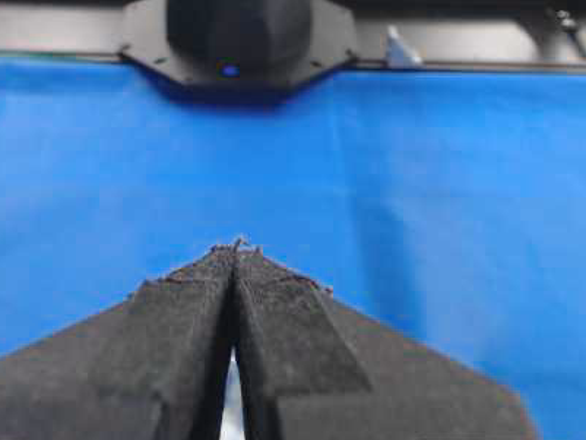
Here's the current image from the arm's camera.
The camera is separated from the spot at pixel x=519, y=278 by 60.2 cm.
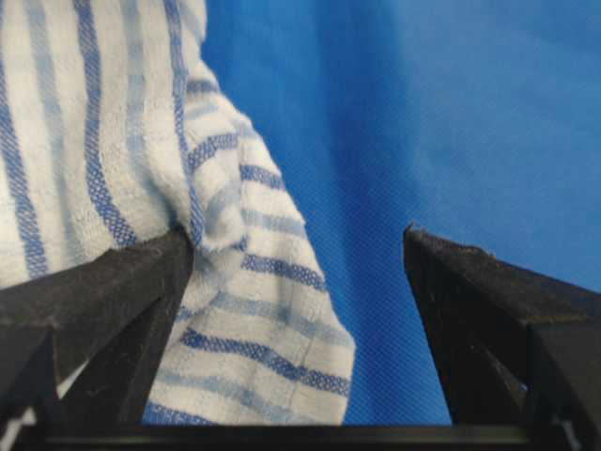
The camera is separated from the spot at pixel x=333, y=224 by 20.4 cm.
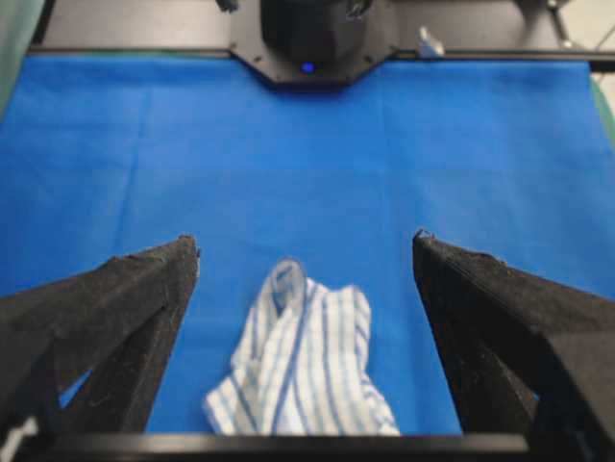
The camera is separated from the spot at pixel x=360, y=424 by 47.1 cm.
